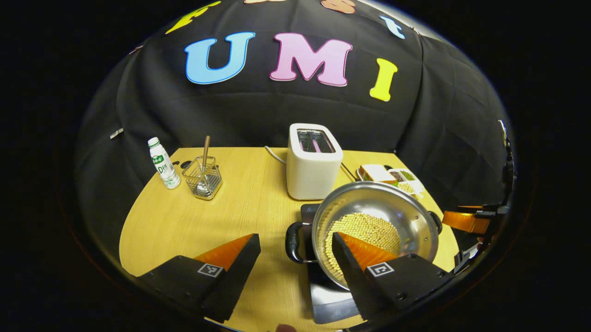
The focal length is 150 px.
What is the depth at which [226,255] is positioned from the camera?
90 mm

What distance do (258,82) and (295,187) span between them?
0.535m

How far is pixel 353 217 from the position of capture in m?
0.279

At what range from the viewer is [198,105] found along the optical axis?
0.530 m

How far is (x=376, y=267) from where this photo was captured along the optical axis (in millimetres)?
63

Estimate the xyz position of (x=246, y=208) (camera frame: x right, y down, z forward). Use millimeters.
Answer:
(-128, 116, 371)

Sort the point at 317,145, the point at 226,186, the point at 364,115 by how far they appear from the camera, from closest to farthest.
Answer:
the point at 317,145, the point at 226,186, the point at 364,115

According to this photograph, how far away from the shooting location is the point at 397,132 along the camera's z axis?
771 millimetres

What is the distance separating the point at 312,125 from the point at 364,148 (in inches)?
20.14

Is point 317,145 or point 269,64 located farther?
point 269,64

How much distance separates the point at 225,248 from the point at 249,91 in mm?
667

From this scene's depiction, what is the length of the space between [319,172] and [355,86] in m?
0.582

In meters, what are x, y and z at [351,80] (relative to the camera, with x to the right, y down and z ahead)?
(0.272, -0.487, 0.552)

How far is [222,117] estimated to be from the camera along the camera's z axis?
0.605 metres

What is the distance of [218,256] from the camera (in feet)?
0.282

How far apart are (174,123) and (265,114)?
489 mm

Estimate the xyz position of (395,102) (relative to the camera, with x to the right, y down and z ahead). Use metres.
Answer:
(0.593, -0.453, 0.629)

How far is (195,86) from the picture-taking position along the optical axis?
46.1 centimetres

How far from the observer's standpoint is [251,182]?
17.99 inches

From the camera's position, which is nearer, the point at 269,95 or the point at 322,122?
the point at 269,95

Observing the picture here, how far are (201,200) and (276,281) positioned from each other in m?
0.327

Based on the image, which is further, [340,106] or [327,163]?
[340,106]

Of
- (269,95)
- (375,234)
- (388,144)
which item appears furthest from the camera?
(388,144)
